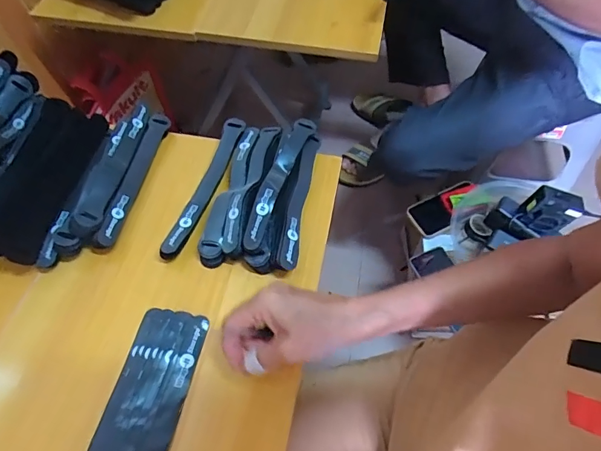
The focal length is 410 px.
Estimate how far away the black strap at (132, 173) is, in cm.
49.6
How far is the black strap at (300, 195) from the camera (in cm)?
47.4
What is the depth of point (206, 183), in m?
0.472
